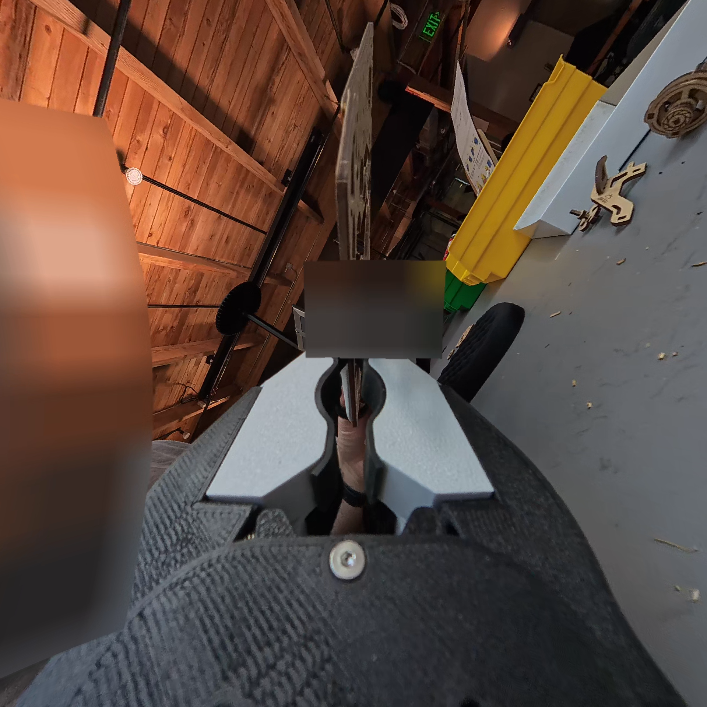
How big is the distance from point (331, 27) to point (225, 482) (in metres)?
5.116

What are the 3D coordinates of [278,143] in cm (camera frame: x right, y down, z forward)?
(-93.8, -262.1, 369.4)

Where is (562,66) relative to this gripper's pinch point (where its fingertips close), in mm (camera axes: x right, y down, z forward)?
(281, -369, 243)

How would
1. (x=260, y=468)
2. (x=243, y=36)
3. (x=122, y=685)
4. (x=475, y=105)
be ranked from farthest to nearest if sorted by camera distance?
(x=475, y=105) → (x=243, y=36) → (x=260, y=468) → (x=122, y=685)

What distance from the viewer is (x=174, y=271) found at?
3.360 meters

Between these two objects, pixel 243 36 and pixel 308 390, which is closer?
pixel 308 390

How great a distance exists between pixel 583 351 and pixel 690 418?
76 millimetres

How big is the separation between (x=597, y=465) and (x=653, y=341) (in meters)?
0.054

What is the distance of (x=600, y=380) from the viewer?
0.427 ft

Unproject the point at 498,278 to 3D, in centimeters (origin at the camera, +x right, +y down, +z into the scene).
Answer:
(24.1, -12.5, 49.4)

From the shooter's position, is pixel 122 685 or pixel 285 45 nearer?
pixel 122 685

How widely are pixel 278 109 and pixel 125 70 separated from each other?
1.899m

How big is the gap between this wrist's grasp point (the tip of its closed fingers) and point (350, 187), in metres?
0.083

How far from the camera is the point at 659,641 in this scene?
0.213 ft

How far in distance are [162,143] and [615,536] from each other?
3493mm

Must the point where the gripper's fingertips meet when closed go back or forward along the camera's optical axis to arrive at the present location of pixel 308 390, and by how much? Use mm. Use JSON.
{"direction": "back", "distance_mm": 60}

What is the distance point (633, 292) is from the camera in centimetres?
14.3

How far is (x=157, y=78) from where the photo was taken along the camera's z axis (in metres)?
2.009

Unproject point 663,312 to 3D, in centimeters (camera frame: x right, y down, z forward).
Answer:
(12.3, -1.6, 11.8)

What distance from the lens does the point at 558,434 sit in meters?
0.136

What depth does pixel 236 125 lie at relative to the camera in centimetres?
305.3

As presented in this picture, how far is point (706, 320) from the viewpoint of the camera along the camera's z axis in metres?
0.098

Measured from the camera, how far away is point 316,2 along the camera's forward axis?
3101 mm

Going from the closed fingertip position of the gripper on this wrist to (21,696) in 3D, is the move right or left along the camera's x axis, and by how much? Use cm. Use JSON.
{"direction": "left", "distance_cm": 4.4}

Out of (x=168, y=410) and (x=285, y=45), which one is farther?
(x=168, y=410)

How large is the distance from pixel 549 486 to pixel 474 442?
1.8 cm

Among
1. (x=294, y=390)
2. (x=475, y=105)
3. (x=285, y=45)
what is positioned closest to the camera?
(x=294, y=390)
